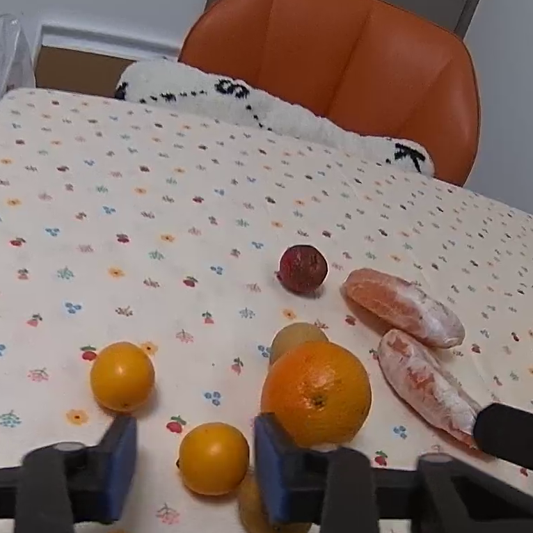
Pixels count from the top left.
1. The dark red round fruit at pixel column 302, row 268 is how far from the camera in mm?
268 mm
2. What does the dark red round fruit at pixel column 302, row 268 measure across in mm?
26 mm
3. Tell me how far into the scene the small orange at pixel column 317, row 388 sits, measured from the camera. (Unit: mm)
177 mm
